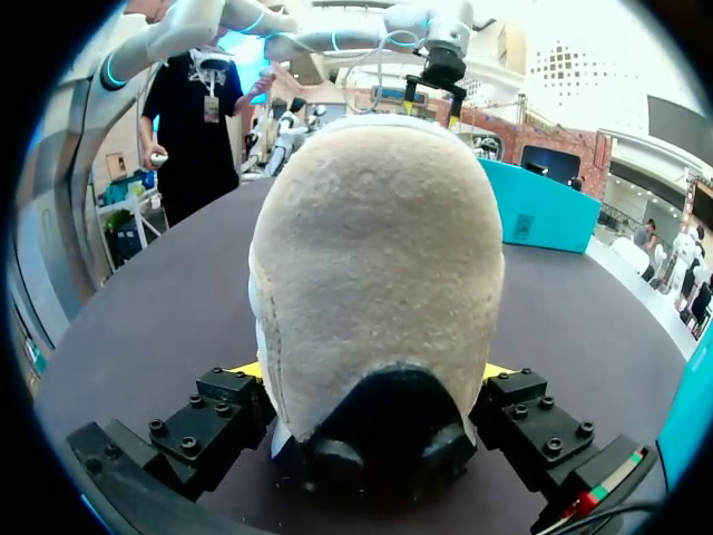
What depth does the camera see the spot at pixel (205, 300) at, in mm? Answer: Around 185 mm.
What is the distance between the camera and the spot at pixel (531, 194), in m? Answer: Around 0.33 m.
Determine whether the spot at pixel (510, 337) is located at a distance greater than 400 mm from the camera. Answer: No.
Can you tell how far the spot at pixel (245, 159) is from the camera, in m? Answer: Around 3.49 m.
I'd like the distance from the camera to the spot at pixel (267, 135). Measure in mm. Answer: Around 3767 mm.
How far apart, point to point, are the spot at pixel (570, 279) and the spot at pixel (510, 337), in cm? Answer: Around 24 cm.
